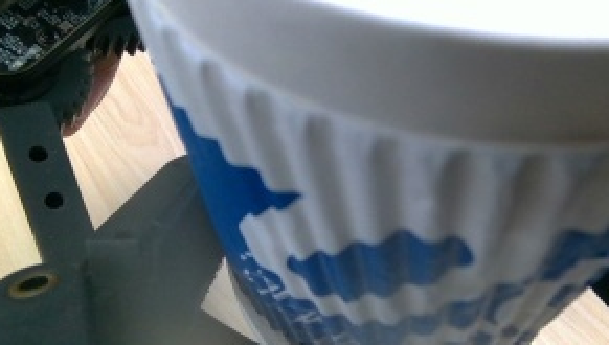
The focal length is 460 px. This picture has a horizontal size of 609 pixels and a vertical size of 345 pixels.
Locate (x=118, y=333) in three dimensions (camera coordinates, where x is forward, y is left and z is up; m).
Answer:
(0.073, 0.028, -0.024)

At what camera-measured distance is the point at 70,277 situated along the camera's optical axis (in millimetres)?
68

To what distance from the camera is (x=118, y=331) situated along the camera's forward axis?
0.073 meters

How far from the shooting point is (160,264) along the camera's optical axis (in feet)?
0.240

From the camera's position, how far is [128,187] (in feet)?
1.440

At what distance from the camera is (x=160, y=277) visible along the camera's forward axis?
0.240 feet

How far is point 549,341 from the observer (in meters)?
0.339

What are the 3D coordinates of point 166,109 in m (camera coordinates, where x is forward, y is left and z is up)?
(0.478, 0.139, 0.065)

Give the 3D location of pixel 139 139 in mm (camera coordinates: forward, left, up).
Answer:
(464, 161, 34)

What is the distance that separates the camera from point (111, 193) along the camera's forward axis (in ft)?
1.436

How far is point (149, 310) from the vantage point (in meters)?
0.073

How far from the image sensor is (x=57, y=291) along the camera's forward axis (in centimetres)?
6.6
